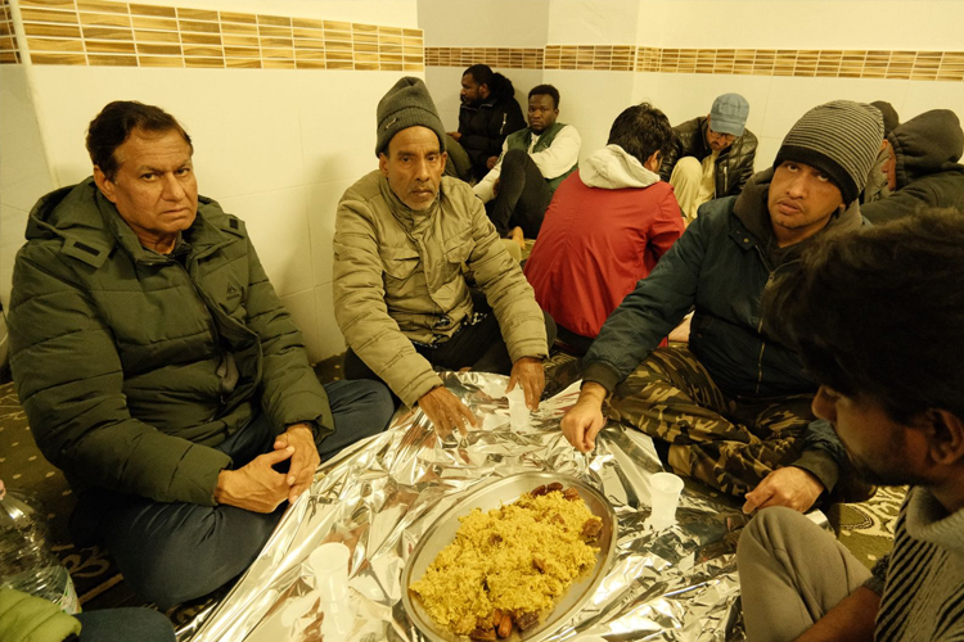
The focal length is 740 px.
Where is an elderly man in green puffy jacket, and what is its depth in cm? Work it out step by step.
Position in the image: (169, 367)
Edge pixels: (95, 121), (230, 575)
Apparent size = √((230 − 95)² + (575 − 121)²) = 474 px
Physical size ≈ 87.4 cm
Depth = focal length × physical size ÷ apparent size = 740 × 87.4 ÷ 474 = 136.4 cm
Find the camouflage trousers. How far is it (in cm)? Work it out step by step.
Position in the image: (710, 421)
Edge pixels: (620, 385), (794, 457)
Apparent size = √((794 − 620)² + (457 − 385)²) = 188 px
Physical size ≈ 40.0 cm
Depth = focal length × physical size ÷ apparent size = 740 × 40.0 ÷ 188 = 157.4 cm
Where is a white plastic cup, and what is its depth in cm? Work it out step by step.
Position in the image: (330, 570)
Edge pixels: (329, 542), (333, 601)
Apparent size = √((333 − 329)² + (601 − 542)²) = 59 px
Physical size ≈ 9.3 cm
Depth = focal length × physical size ÷ apparent size = 740 × 9.3 ÷ 59 = 116.6 cm
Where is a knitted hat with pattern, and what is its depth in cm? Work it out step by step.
Position in the image: (837, 143)
Edge pixels: (783, 143), (879, 144)
Apparent size = √((879 − 783)² + (144 − 143)²) = 96 px
Physical size ≈ 19.2 cm
Depth = focal length × physical size ÷ apparent size = 740 × 19.2 ÷ 96 = 148.0 cm
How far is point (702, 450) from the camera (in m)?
1.527
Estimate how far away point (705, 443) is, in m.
1.530
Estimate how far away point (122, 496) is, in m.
1.365
